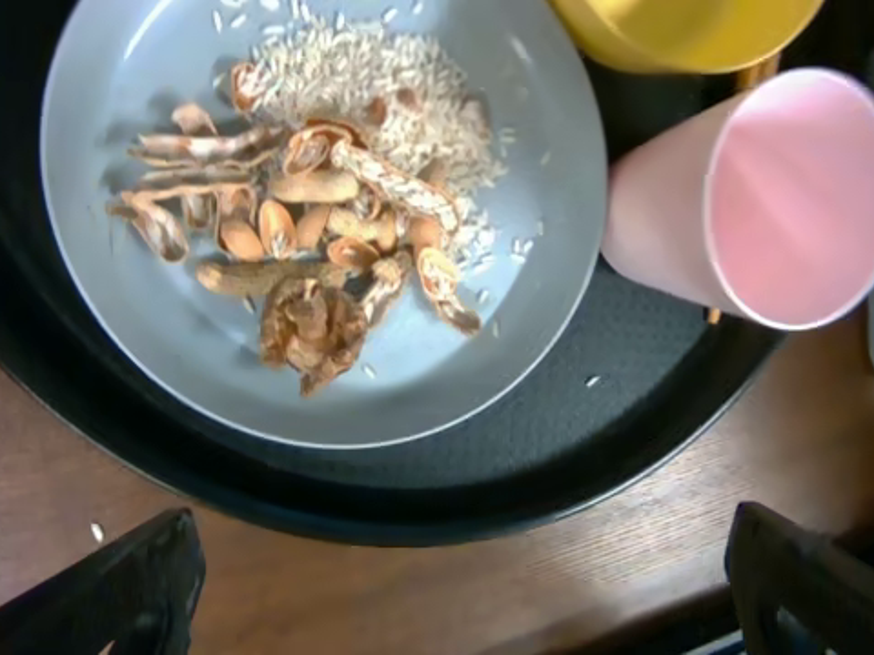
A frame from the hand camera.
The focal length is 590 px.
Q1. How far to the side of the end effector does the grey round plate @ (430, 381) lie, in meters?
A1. left: 0.015

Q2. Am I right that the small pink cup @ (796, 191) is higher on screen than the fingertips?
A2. Yes

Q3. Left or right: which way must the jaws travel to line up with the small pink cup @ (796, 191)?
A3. right

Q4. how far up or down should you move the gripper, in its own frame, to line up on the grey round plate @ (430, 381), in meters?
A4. down: 0.048

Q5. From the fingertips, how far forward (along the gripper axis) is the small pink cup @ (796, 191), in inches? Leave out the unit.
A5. 5.7

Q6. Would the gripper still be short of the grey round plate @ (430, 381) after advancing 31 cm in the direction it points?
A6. No

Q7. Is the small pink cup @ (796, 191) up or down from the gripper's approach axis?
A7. up

